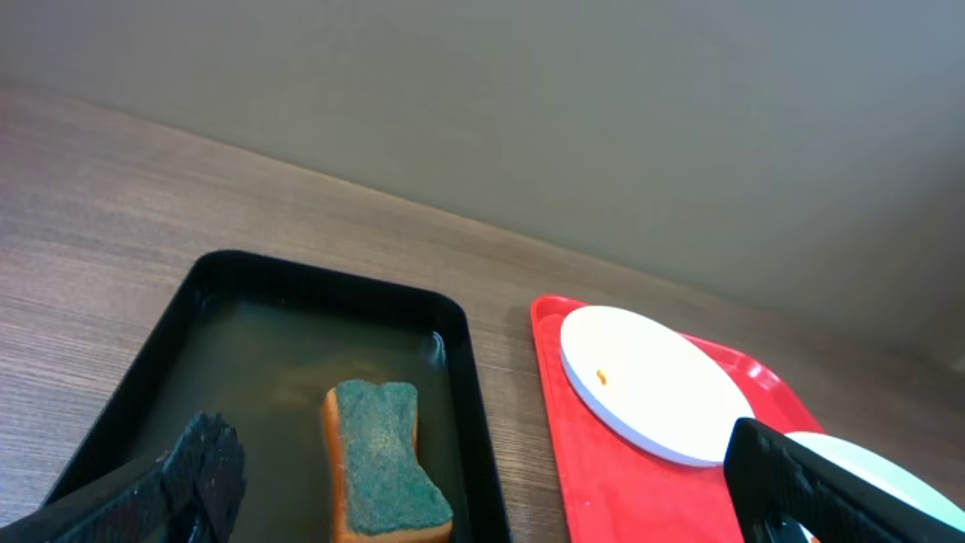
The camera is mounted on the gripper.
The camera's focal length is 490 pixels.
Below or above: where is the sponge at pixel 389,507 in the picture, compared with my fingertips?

below

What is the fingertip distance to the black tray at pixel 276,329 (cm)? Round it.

28 centimetres

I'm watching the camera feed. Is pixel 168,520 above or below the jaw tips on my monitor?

below

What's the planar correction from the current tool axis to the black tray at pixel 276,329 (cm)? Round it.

14 centimetres left, 11 centimetres down

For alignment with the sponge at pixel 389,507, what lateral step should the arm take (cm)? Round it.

4 centimetres left

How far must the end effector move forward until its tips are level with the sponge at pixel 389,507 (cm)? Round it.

9 centimetres

